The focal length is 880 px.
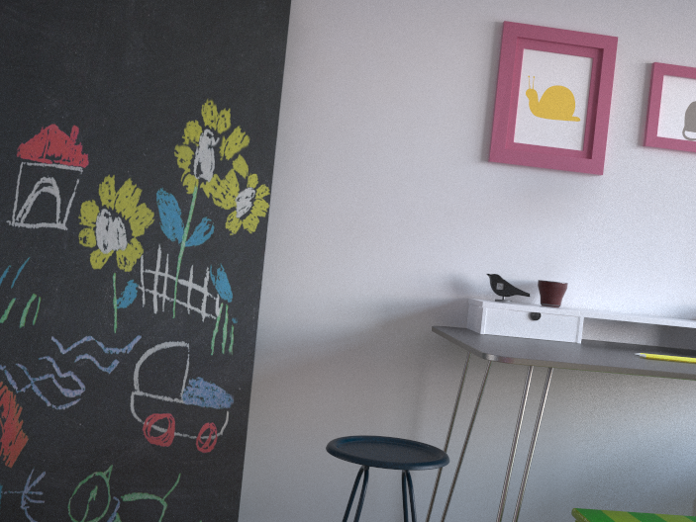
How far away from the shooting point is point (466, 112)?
2.74 m

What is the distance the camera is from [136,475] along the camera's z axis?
2483 millimetres

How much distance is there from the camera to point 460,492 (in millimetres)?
2759

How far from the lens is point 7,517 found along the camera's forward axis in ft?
8.02

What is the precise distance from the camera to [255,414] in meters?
2.71

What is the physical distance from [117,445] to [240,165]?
2.85 ft

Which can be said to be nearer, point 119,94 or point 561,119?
point 119,94

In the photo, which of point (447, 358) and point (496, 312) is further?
point (447, 358)

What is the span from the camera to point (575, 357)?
2.10 m

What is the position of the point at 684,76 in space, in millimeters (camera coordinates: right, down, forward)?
(1080, -593, 2776)

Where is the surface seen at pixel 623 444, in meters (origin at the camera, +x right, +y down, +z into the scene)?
(0.90, 0.60, 2.80)

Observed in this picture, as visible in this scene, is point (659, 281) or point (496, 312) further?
point (659, 281)

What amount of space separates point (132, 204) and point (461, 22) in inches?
45.2

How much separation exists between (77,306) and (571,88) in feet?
5.37

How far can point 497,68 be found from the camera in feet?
9.02

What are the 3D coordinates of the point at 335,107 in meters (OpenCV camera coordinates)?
(-0.04, -0.47, 2.71)

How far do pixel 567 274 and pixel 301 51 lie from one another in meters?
1.09

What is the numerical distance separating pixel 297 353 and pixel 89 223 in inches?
28.3

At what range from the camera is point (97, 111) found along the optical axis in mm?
2559

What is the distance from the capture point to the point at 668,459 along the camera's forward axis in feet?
9.21

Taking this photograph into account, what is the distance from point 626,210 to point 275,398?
1.27 metres
